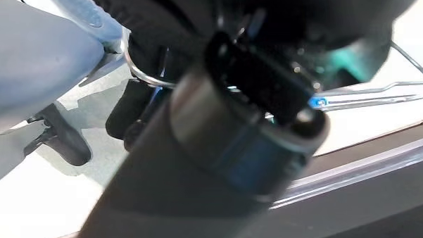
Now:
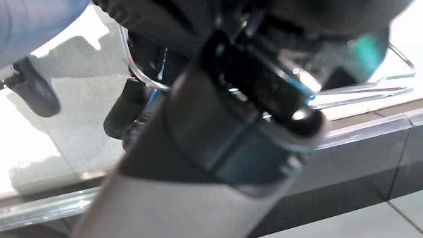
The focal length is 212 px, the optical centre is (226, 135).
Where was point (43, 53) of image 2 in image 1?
[71, 103]
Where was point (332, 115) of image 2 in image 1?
[382, 131]
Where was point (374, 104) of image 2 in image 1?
out of view
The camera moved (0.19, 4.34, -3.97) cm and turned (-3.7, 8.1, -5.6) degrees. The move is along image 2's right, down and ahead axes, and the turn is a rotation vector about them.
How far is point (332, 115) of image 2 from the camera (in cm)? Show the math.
Match in image 1: (382, 131)
Lens distortion: small
Corrected for the turn = (382, 131) rotated by (3.7, -8.1, 5.6) degrees = (340, 131)
Disparity in y = 131 - 115 = 16 px
Pixels from centre = 131 - 135 = -4 px
Depth = (focal length * move down - pixels from centre * move ahead) / disparity = (212 * 4.34 - (-4) * (-3.97)) / 16 = (920.08 - 15.88) / 16 = 904.2 / 16 = 56.5 cm
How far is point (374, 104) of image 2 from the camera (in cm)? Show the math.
Match in image 1: out of view, so can't triangulate
Depth ~ 59.1 cm
